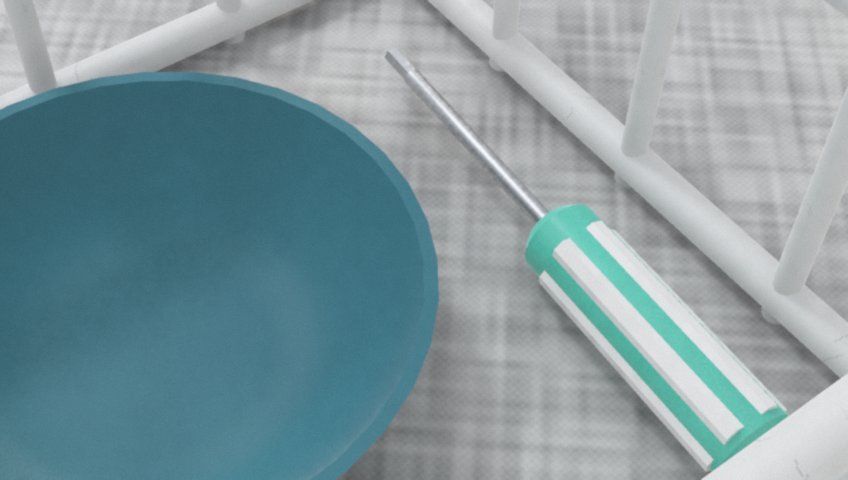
Operator: which one closer to camera, the screwdriver at 628,311 or the point at 50,4?
Robot: The screwdriver at 628,311.
Operator: which is nearer, the point at 795,417 or the point at 118,61
Robot: The point at 795,417.
Operator: For this image, determine the depth of the point at 381,93.
Robot: 13.2 inches.
Operator: Based on this photo, what's the distance between the point at 527,424 and the screwdriver at 628,311?
Robot: 1.3 inches.
Operator: How much is the distance from the point at 50,4 to the point at 183,177?
Robot: 3.5 inches.
Operator: The point at 37,42 is how far from the camera?
Robot: 12.0 inches.
